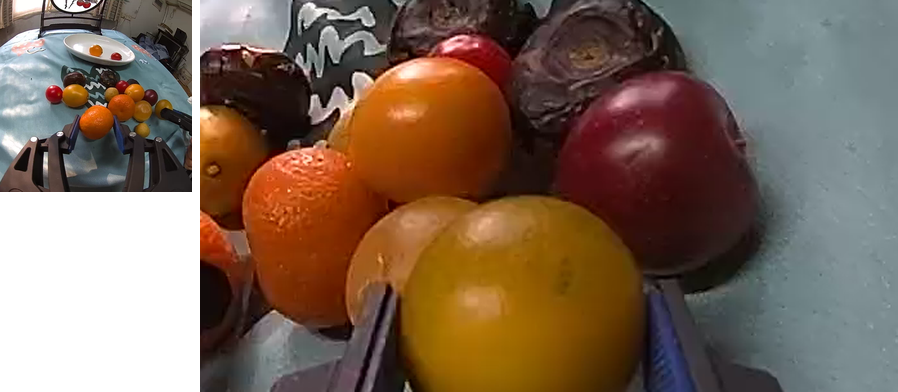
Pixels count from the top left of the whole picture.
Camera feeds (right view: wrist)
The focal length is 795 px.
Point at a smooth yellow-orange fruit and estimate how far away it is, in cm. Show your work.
Pixel: (522, 320)
Edge pixels: (405, 330), (644, 330)
Span in the image = 644 - 405 = 239 px
Physical span: about 3.4 cm
Distance from the camera = focal length * physical span / span in the image = 795 * 3.4 / 239 = 11.3 cm
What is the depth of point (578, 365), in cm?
10.2
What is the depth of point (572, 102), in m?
0.180
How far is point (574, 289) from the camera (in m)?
0.105
